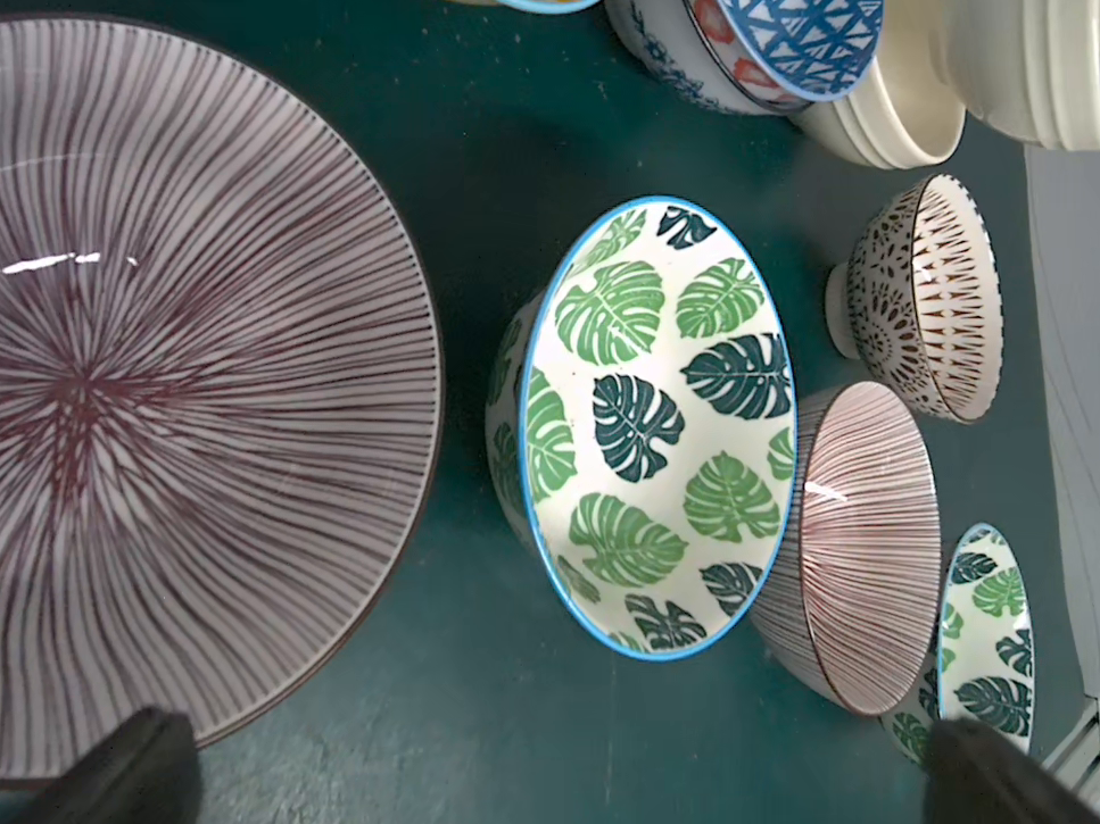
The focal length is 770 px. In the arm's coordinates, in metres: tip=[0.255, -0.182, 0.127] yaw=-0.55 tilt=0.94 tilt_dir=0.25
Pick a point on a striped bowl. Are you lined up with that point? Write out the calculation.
Striped bowl: pixel (36, 397)
Spot straight below the gripper: (333, 665)
Error right in the image ≈ -0.041 m
Error up in the image ≈ 0.046 m
Image right, in the arm's axes = (cos(yaw), sin(yaw)) = (cos(-0.55), sin(-0.55)) = (0.853, -0.523)
Image up, in the arm's axes = (-sin(yaw), cos(yaw)) = (0.523, 0.853)
Move = error right * image right + error up * image up = -0.041 * (0.853, -0.523) + 0.046 * (0.523, 0.853) = (-0.011, 0.061) m
Goal = tip + move = (0.255, -0.182) + (-0.011, 0.061) = (0.244, -0.121) m
Distance to move = sqrt((-0.011)^2 + 0.061^2) = 0.062 m
Lined up (within 0.02 m)? 0.062 >= 0.02, so no
